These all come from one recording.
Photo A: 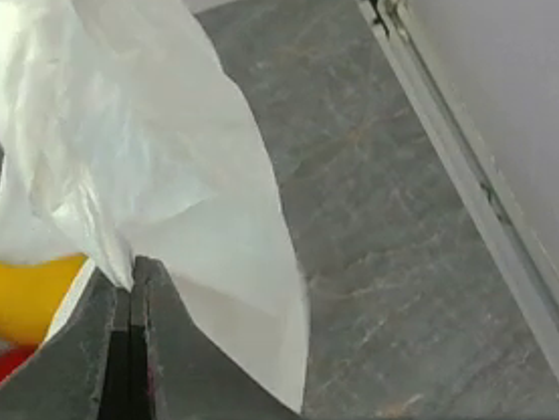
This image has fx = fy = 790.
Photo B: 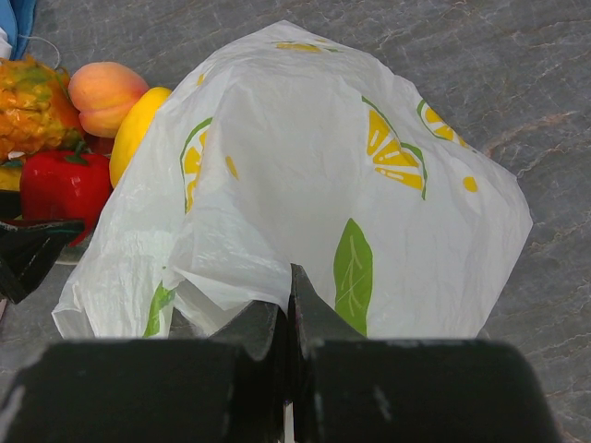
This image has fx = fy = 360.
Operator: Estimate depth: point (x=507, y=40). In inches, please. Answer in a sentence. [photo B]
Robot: The camera depth at point (x=507, y=40) is 15in.
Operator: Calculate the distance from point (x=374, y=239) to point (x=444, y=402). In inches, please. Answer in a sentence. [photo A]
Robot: Measured in 3D, the distance from point (x=374, y=239) to point (x=444, y=402) is 5in.
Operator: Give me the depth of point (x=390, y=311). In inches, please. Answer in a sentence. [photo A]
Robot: Point (x=390, y=311) appears at a camera distance of 22in.
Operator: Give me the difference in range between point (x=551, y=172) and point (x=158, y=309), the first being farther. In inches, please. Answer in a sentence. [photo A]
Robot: The difference in camera distance, point (x=551, y=172) minus point (x=158, y=309), is 18in.
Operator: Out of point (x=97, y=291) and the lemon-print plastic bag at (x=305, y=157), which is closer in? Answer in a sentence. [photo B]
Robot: Comparing how far point (x=97, y=291) and the lemon-print plastic bag at (x=305, y=157) are from the camera, the nearer is the lemon-print plastic bag at (x=305, y=157).
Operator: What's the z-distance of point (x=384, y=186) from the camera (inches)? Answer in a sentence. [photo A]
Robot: Point (x=384, y=186) has a depth from the camera of 24in.
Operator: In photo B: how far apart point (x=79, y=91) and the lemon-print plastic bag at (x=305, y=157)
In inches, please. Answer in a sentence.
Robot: The estimated distance from the lemon-print plastic bag at (x=305, y=157) to point (x=79, y=91) is 10in.
